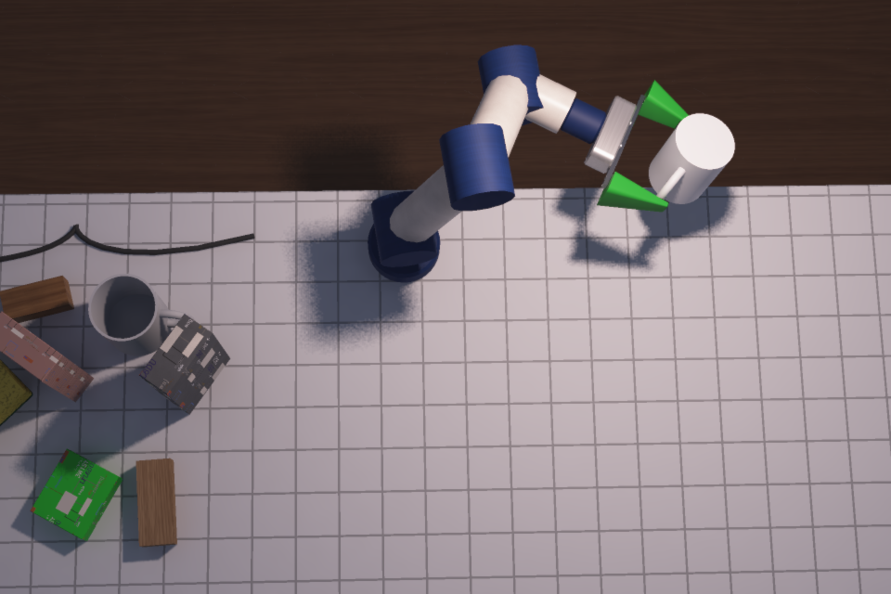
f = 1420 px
Q1. Report the depth value at the box located at (76, 495). In meters, please.
A1. ~1.70 m

Q2. Could you tell me how far apart the box located at (76, 495) and the block located at (37, 299) really are? In meters, please.
A2. ~0.25 m

Q3. How far off is point (768, 468) from point (642, 183)? In meters, please.
A3. ~0.88 m

